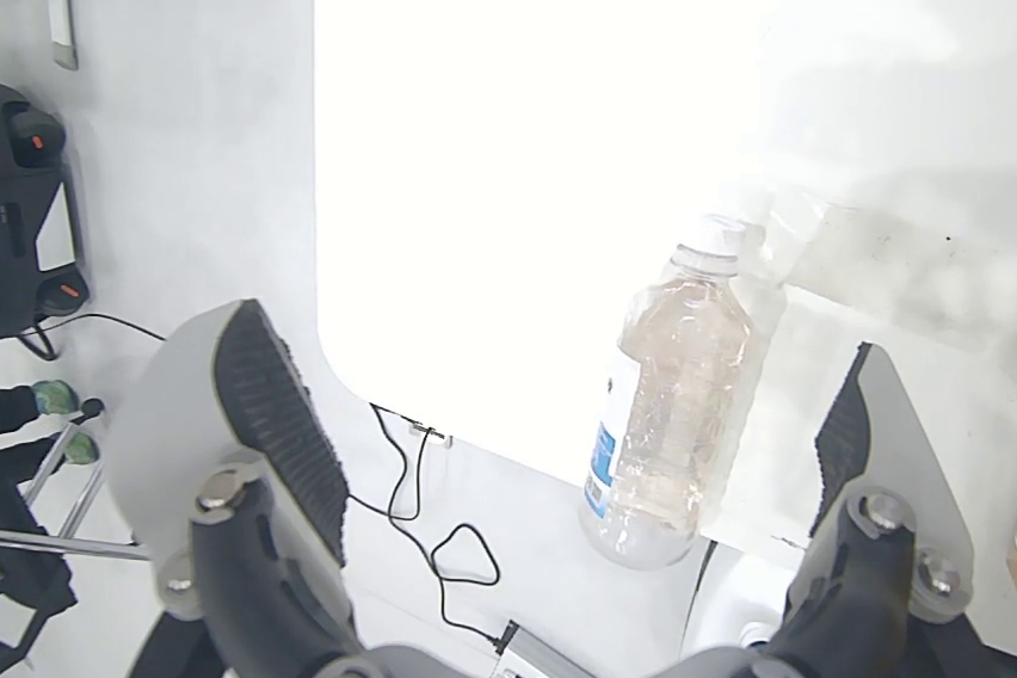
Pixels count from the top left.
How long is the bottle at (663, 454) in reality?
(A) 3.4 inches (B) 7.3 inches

B

